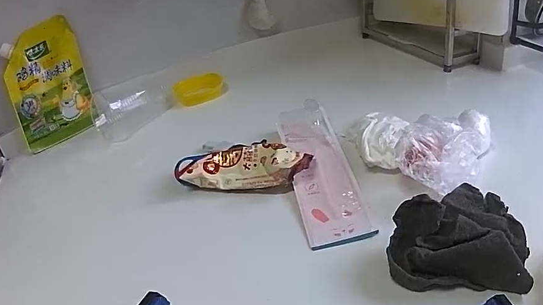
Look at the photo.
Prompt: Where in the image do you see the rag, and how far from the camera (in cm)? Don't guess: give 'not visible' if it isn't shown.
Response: (458, 240), 24.9 centimeters

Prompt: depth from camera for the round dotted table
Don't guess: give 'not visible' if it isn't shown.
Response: not visible

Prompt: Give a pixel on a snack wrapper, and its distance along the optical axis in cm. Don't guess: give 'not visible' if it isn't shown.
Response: (240, 168), 34.3 centimeters

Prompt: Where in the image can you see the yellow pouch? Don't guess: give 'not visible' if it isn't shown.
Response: (46, 84)

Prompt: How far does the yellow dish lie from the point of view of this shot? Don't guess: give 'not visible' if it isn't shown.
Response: 53.7 centimeters.

